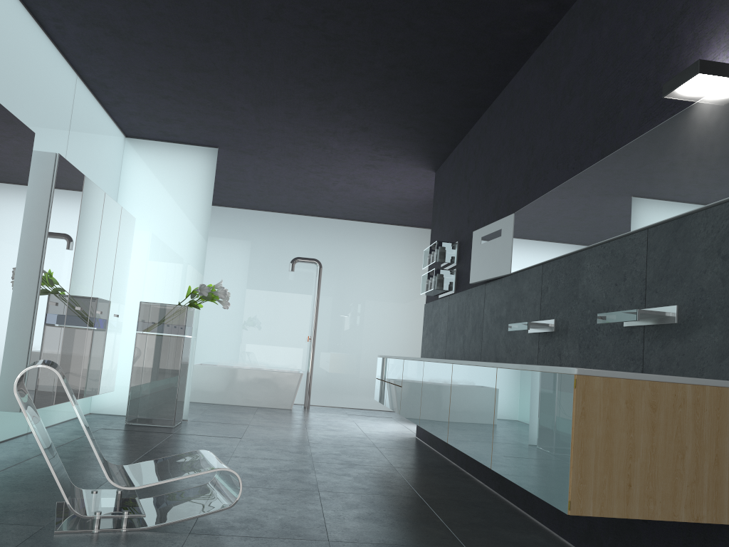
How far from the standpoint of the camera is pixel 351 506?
4466mm

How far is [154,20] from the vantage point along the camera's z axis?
17.9 feet

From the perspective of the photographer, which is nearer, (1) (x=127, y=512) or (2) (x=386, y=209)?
(1) (x=127, y=512)

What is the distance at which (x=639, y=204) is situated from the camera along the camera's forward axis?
135 inches

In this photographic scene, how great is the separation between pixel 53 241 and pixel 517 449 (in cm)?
443

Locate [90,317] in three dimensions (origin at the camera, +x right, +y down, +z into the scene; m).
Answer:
(-2.91, 0.32, 6.70)

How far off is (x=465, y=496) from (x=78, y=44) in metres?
5.45

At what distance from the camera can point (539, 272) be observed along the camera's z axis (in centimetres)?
481

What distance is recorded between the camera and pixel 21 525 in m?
3.41

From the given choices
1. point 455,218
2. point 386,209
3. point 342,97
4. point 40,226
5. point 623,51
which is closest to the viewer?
point 623,51

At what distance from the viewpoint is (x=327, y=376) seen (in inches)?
493

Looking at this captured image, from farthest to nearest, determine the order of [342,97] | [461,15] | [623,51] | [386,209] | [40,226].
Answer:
1. [386,209]
2. [342,97]
3. [40,226]
4. [461,15]
5. [623,51]

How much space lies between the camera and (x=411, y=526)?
4.05 meters

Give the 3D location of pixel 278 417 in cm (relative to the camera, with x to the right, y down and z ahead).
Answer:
(-134, 203, 986)

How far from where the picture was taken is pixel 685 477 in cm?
246

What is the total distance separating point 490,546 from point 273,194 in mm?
8527

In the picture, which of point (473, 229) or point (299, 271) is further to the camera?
point (299, 271)

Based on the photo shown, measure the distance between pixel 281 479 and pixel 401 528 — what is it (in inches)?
59.0

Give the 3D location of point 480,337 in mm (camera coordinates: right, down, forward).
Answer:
(1131, 488, 6171)

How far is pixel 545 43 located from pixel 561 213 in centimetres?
167

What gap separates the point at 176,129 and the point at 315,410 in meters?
5.56

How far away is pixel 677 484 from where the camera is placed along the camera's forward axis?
8.06ft
